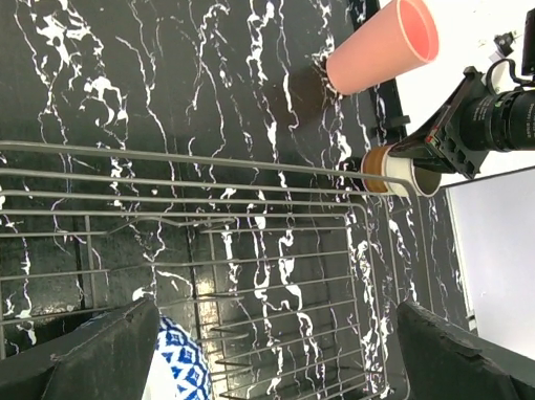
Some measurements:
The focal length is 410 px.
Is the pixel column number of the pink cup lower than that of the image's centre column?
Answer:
no
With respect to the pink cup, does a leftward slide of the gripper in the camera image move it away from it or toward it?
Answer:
away from it
